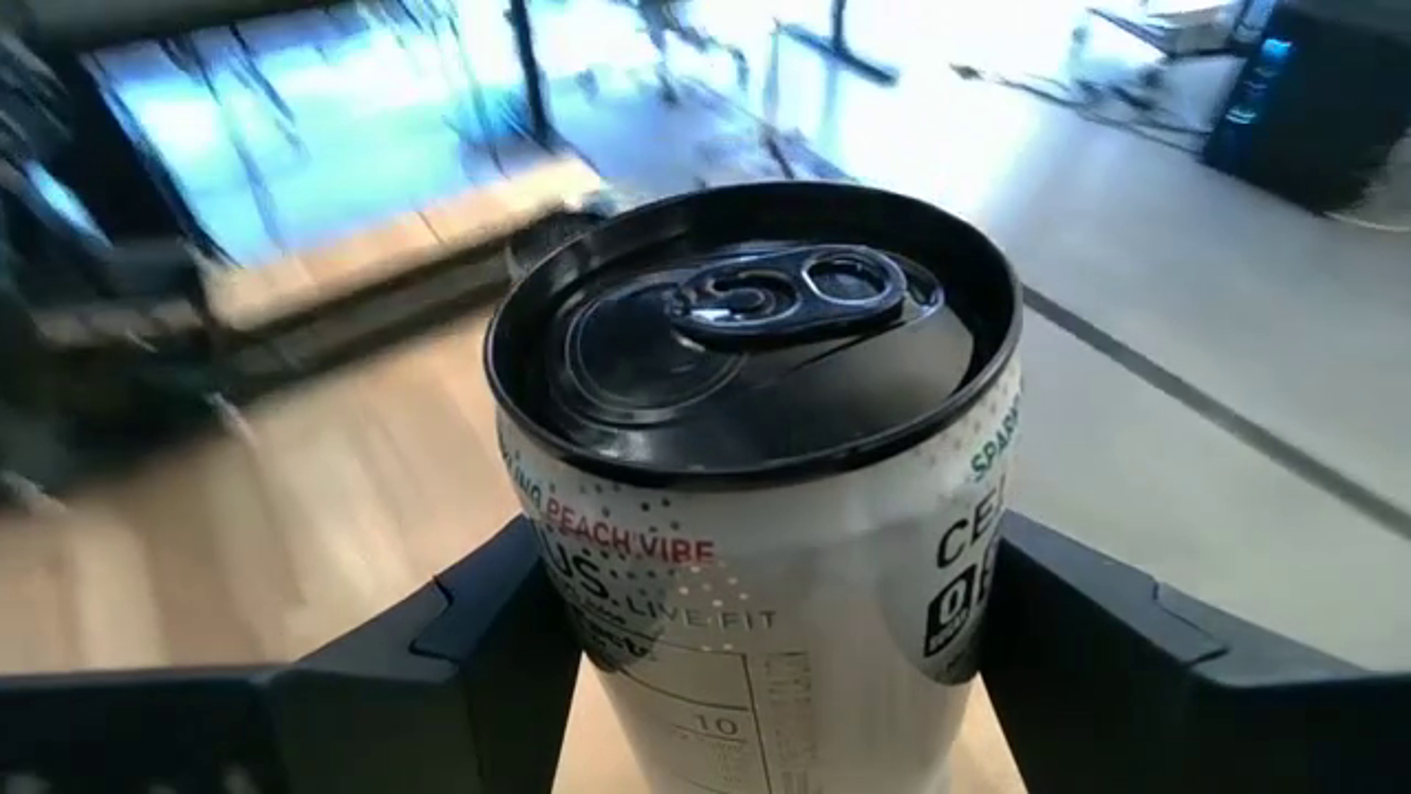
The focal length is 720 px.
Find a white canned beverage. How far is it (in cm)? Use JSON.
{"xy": [750, 442], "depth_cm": 6.4}
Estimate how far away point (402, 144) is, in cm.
262.6
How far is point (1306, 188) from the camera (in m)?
2.251
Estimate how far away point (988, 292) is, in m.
0.074
